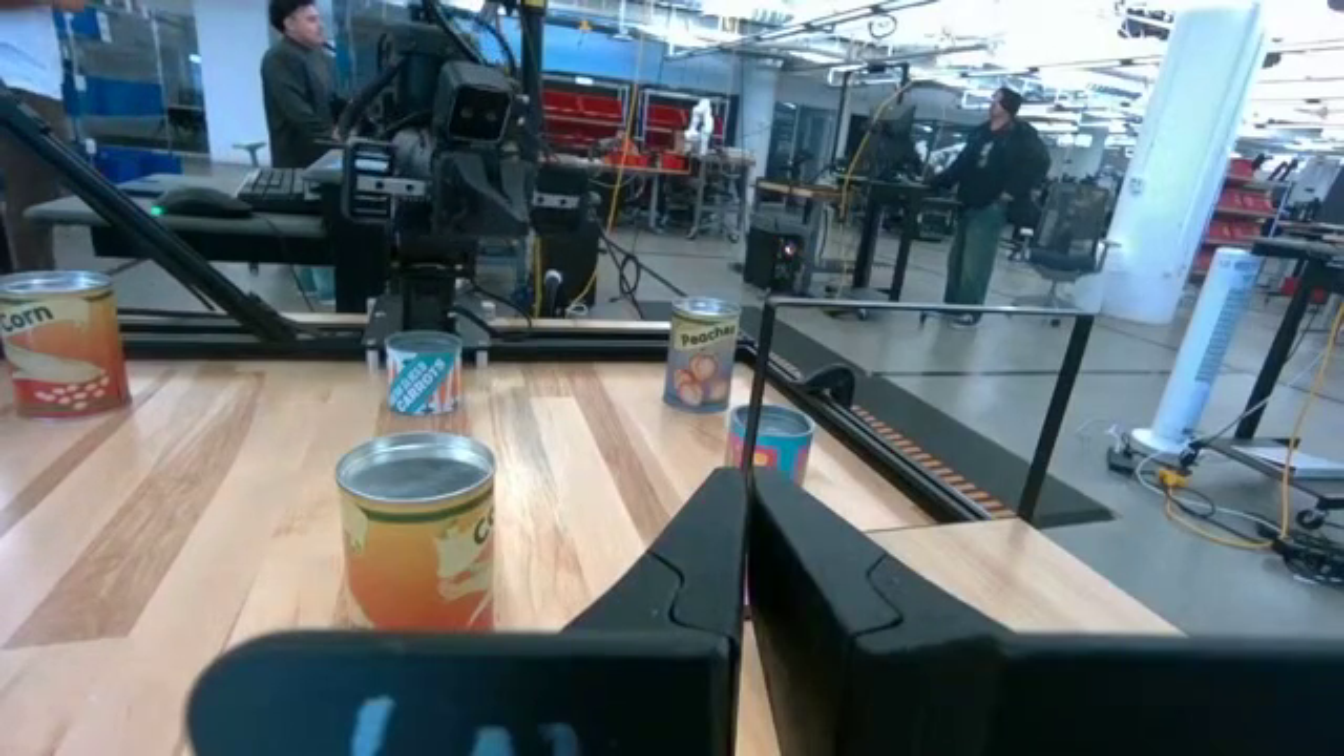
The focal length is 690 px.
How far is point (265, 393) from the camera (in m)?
0.616
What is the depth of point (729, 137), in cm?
502.7
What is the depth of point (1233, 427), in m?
2.872
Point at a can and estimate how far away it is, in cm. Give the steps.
Position in the image: (57, 303)
Endpoints: (50, 270), (73, 416)
Size in the image = √((73 - 50)² + (416 - 270)²) = 148 px
Actual size ≈ 11.3 cm
Distance = focal length × actual size / size in the image = 690 × 11.3 / 148 = 52.7 cm
